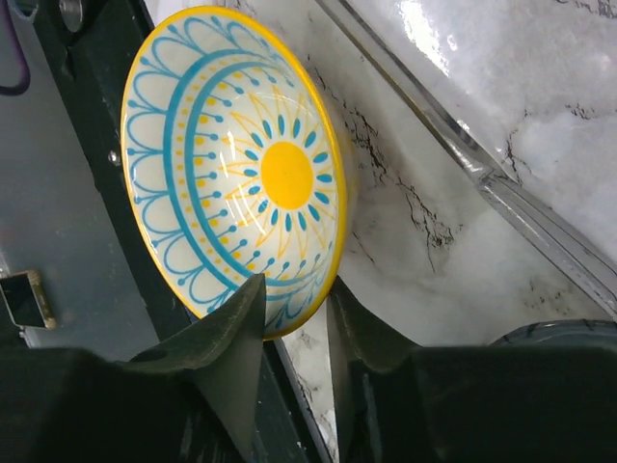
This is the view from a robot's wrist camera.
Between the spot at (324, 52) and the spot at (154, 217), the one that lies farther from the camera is the spot at (154, 217).
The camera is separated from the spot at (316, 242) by seventeen centimetres.
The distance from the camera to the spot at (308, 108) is sixteen centimetres.
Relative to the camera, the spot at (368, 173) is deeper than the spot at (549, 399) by thirteen centimetres.
